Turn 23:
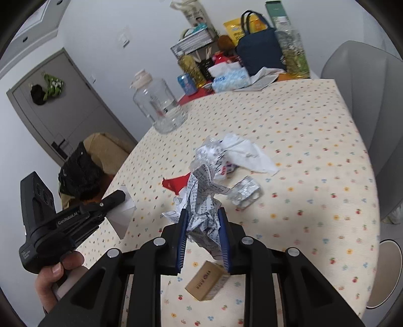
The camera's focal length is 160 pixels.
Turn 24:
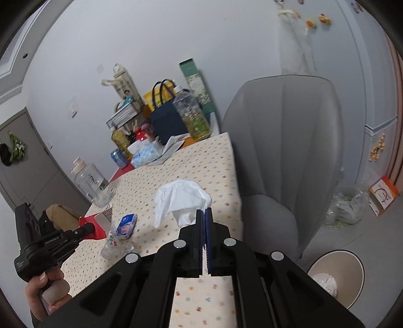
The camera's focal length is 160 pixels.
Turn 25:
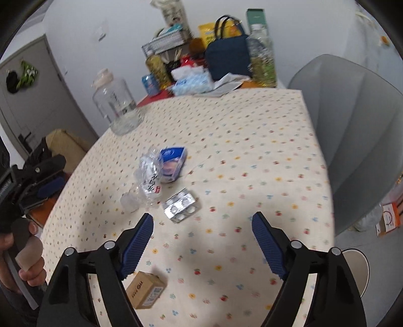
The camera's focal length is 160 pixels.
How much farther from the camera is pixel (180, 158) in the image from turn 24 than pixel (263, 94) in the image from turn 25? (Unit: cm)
16.3cm.

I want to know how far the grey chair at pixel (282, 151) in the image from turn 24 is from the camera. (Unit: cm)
Approx. 46.1cm.

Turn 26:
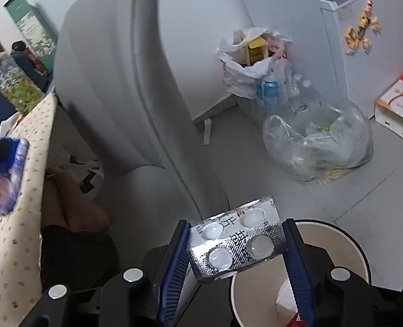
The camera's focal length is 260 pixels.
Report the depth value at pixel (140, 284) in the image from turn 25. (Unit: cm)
Approx. 13.1cm.

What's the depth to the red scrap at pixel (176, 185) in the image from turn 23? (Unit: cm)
Approx. 29.2cm.

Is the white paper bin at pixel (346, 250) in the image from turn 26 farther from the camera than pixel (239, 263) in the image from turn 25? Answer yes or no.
Yes.

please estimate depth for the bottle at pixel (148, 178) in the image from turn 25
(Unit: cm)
Approx. 19.9cm.

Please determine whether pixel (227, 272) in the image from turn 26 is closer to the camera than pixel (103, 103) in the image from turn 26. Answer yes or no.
Yes.

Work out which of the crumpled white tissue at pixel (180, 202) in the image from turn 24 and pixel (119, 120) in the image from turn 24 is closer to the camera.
The crumpled white tissue at pixel (180, 202) in the image from turn 24.

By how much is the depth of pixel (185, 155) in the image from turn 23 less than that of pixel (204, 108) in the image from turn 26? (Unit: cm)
93.9cm.

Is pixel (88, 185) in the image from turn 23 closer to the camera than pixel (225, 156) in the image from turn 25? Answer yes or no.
No.

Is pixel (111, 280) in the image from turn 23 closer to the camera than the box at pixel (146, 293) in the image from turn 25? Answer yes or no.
Yes.

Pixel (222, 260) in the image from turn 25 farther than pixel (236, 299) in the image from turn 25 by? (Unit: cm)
Approx. 3.6cm.

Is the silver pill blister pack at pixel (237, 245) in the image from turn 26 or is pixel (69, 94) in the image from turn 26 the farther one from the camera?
Pixel (69, 94) in the image from turn 26.

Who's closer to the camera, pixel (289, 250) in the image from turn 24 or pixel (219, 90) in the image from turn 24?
Pixel (289, 250) in the image from turn 24.

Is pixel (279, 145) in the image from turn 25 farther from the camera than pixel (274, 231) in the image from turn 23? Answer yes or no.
Yes.

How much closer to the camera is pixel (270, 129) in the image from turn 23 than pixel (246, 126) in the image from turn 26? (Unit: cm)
94.2cm.

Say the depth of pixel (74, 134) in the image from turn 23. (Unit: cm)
Approx. 121.0cm.

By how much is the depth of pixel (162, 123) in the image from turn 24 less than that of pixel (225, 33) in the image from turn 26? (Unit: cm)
41.7cm.

